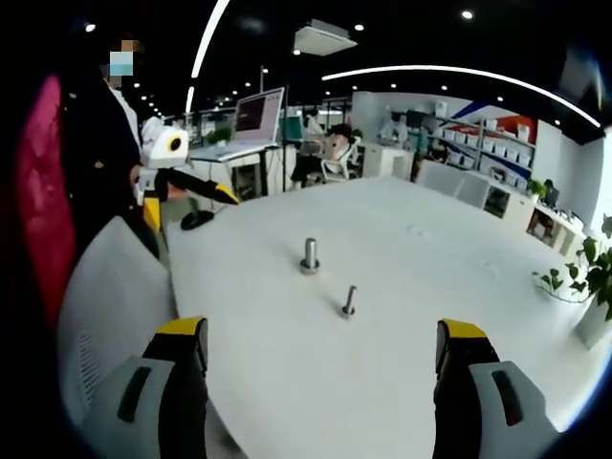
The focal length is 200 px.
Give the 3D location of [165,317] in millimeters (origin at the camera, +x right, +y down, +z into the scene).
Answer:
(-244, 138, 245)

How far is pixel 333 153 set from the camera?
7.110ft

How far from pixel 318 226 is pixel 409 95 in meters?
4.943

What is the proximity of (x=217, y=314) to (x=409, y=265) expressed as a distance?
0.379 m

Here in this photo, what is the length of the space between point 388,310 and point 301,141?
1838 millimetres

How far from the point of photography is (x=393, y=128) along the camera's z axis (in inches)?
150.02

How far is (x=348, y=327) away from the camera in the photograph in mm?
266

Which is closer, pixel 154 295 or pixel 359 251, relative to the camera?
pixel 154 295

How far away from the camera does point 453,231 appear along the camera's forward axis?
0.544 metres

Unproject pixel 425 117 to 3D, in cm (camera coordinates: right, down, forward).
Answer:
(225.5, -239.7, 321.5)

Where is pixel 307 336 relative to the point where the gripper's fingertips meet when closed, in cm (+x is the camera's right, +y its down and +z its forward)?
(-1.4, 7.8, 12.8)

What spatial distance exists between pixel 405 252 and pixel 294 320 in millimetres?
303

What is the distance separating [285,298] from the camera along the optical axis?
1.025 feet

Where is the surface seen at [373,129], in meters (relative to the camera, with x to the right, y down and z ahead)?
(1.445, -2.587, 4.419)

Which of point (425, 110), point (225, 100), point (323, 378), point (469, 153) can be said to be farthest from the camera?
point (225, 100)

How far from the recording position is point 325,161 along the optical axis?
2.243 m

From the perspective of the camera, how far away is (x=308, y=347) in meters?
0.237

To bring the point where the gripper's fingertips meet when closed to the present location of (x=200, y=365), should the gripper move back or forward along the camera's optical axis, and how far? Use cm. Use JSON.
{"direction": "back", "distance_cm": 5.6}

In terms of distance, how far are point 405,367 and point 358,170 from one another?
3.589 meters

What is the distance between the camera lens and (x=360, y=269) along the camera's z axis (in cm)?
38.6

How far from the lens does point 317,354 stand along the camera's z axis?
0.227m

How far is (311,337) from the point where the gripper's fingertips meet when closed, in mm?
149

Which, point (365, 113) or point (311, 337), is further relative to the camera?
point (365, 113)

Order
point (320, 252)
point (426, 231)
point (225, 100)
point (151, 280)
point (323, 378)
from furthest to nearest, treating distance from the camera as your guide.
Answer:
point (225, 100) → point (426, 231) → point (320, 252) → point (151, 280) → point (323, 378)

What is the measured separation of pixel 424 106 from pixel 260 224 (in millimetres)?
4858

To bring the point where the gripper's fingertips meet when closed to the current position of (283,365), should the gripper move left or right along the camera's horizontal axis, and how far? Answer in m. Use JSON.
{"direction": "left", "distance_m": 0.043}

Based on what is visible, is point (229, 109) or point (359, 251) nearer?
point (359, 251)
